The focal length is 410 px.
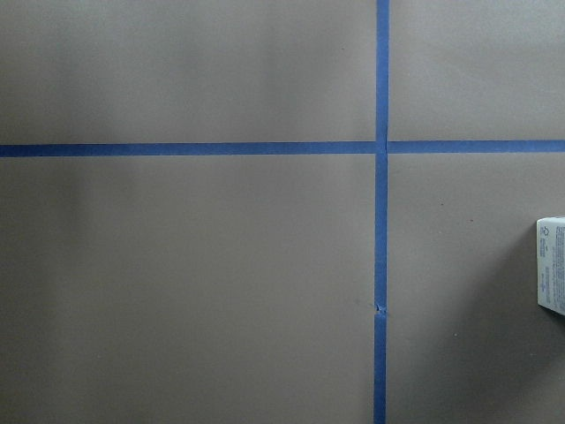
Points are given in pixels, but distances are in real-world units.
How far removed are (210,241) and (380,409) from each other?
0.200 meters

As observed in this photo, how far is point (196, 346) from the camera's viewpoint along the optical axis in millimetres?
344

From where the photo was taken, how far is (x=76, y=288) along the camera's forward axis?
344mm

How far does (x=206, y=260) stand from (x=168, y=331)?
69 mm

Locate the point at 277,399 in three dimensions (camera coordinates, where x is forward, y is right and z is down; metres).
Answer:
(0.345, -0.004, 0.156)

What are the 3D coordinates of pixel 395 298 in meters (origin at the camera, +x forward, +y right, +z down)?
(0.338, 0.093, 0.069)

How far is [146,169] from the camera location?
0.337 metres

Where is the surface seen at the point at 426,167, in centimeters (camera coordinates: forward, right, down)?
(33.2, 11.6, -3.8)

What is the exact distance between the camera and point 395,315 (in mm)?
339

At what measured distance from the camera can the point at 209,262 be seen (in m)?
0.340

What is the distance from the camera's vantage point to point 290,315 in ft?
1.120

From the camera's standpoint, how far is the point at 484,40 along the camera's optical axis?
12.79 inches

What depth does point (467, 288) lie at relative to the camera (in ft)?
1.104

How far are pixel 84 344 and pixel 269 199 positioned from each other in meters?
0.200

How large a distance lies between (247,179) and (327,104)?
8.8 cm

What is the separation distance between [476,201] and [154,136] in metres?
0.267

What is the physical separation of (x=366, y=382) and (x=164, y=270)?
0.193 meters

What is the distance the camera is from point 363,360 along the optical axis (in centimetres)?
34.2
